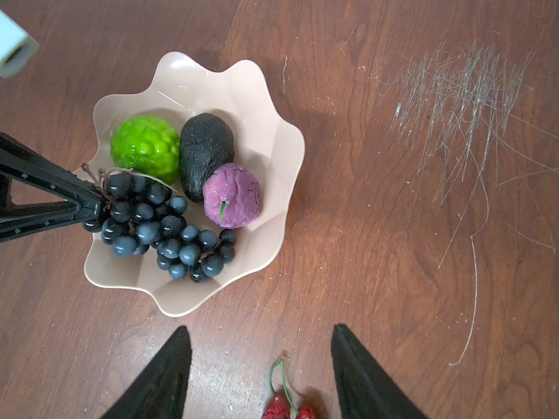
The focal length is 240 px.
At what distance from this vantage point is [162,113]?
27.9 centimetres

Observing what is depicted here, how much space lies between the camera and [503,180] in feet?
0.849

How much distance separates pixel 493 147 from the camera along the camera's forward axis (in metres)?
0.266

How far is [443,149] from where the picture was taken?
0.271 meters

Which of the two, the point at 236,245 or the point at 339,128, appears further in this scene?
the point at 339,128

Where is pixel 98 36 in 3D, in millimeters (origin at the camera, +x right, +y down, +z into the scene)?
(-300, -269, 362)

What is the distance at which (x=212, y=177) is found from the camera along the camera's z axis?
0.714 ft

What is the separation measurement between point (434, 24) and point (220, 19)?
0.286 m

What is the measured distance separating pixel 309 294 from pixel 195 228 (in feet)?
0.445

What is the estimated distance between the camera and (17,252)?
30.7 centimetres

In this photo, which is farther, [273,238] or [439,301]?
[439,301]

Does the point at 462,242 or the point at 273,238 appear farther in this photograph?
the point at 462,242

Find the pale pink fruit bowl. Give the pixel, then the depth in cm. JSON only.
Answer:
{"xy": [193, 83], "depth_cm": 26.4}

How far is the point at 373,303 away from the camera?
0.249 m

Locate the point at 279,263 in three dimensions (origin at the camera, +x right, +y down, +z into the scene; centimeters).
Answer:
(-0.1, 5.6, 26.5)

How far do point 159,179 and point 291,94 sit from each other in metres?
0.192

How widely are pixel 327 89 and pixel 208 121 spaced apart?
0.156m

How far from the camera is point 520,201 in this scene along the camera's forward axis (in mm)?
254
